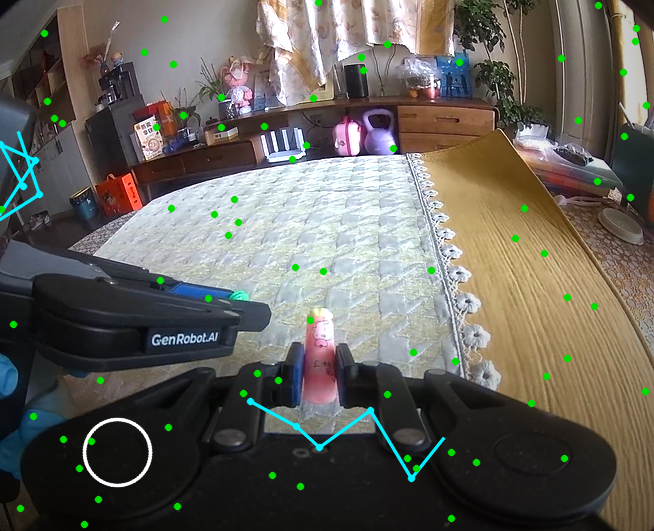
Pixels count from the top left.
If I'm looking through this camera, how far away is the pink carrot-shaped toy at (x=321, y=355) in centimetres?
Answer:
13.0 centimetres
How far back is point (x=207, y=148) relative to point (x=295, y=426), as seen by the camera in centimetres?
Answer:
153.4 centimetres
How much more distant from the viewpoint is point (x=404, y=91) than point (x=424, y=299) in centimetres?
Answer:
124.3 centimetres
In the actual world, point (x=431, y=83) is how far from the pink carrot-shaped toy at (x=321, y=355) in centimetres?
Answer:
162.1 centimetres
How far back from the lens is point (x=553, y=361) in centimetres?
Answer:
15.8 centimetres
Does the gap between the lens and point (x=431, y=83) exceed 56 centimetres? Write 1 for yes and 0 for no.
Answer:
1
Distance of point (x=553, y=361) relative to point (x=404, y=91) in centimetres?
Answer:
176.2 centimetres
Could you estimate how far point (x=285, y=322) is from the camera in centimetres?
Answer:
23.1 centimetres
